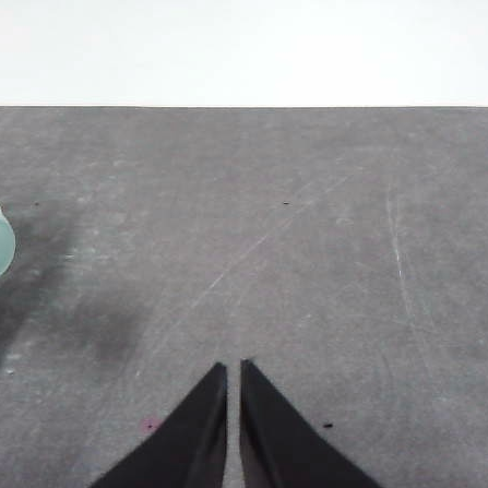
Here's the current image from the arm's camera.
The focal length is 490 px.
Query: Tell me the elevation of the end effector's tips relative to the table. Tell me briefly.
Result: The drop is 116 mm.
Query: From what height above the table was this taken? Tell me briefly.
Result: It's 210 mm up.
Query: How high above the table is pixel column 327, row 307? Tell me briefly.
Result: Its height is 0 mm.
